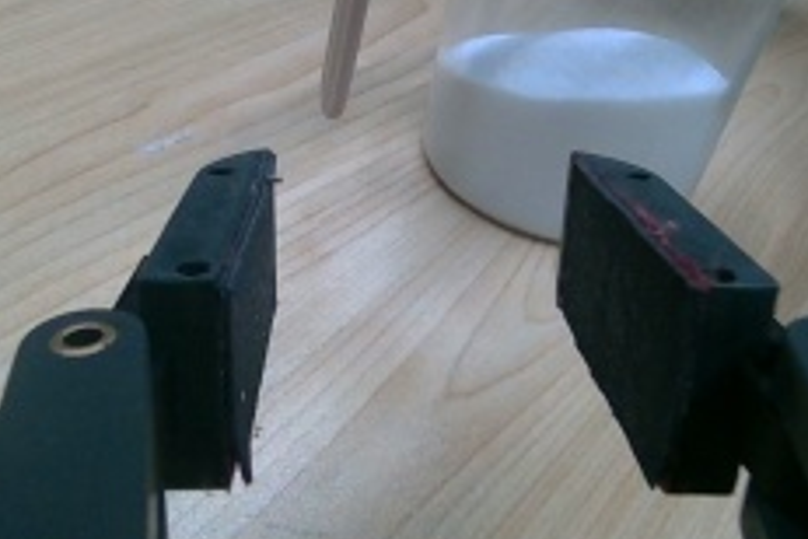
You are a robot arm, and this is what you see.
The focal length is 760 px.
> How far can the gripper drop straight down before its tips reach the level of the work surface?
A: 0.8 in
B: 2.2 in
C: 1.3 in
B: 2.2 in
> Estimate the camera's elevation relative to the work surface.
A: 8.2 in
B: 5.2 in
B: 5.2 in
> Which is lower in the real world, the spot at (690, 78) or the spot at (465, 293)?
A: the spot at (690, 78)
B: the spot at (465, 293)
B: the spot at (465, 293)
